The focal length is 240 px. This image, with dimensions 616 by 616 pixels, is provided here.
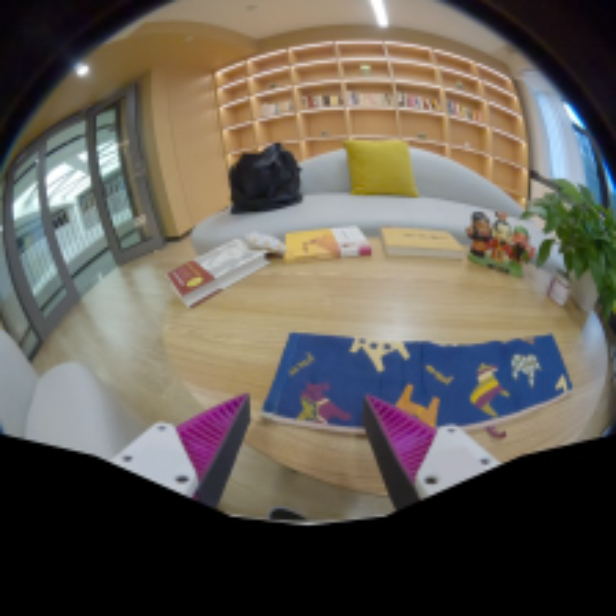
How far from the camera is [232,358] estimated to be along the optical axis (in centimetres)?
33.3

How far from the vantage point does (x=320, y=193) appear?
134.8 centimetres

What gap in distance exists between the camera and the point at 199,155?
2.115 metres

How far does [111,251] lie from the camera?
197.2cm

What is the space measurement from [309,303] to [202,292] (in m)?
0.221

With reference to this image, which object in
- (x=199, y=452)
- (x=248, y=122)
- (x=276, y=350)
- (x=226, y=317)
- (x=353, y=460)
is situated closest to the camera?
(x=199, y=452)

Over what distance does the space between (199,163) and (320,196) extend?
1.854 metres

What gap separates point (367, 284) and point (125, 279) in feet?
7.575

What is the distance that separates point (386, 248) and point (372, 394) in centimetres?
37.6

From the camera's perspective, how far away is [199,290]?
0.449m

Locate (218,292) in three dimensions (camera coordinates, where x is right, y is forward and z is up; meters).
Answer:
(-0.188, 0.479, 0.030)

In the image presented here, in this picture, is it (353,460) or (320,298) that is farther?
(320,298)

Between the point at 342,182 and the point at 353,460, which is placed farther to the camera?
the point at 342,182

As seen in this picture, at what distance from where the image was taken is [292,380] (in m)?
0.288

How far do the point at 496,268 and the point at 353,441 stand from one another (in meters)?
0.531

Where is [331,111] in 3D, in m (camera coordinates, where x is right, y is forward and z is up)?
(0.270, 2.108, 2.305)

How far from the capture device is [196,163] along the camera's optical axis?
6.968 feet

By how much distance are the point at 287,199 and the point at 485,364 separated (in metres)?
1.114

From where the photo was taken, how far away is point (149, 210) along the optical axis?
6.323 feet

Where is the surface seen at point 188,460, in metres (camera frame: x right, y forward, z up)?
(-0.047, 0.070, -0.060)

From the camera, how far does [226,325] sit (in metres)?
0.393

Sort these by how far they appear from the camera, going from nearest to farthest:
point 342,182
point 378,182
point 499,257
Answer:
point 499,257, point 378,182, point 342,182

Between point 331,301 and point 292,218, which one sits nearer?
point 331,301
